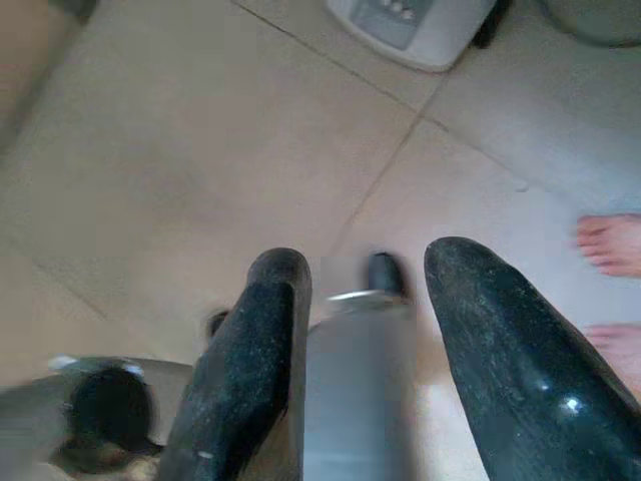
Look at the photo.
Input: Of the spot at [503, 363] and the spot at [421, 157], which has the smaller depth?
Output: The spot at [503, 363].
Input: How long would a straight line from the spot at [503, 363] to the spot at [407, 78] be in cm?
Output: 59.8 cm.
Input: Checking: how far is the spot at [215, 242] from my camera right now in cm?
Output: 64.9 cm.
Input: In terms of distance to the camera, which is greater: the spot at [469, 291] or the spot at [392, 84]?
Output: The spot at [392, 84].
